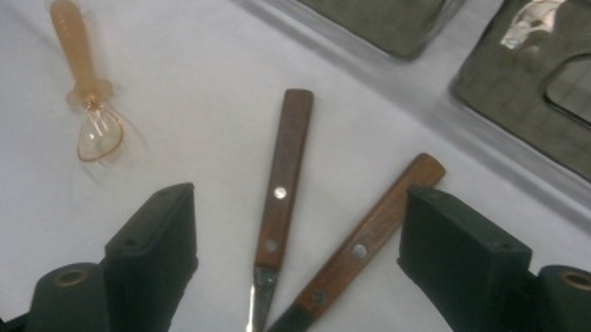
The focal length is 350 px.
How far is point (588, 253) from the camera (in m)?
0.16
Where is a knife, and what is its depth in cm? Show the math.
Location: (377, 225)
Edge pixels: (328, 261), (351, 281)
Span in pixels = √((351 - 328)² + (281 - 261)²) = 30 px
Physical span ≈ 1.3 cm
Distance = focal length · physical span / span in pixels = 350 · 1.3 / 30 = 15.2 cm
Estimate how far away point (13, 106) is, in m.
0.21
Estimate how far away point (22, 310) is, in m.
0.17
